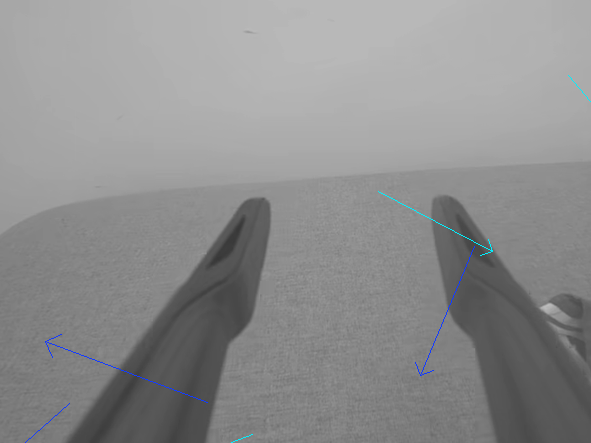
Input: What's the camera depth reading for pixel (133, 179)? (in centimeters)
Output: 71.5
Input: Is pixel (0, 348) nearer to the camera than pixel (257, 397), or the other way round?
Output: pixel (257, 397)
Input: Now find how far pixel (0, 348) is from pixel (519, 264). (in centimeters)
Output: 40.2
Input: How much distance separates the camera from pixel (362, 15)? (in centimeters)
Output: 55.9
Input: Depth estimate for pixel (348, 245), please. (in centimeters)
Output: 38.2
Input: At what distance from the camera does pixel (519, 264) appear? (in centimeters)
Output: 32.7
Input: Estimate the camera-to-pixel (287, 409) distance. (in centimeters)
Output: 25.9
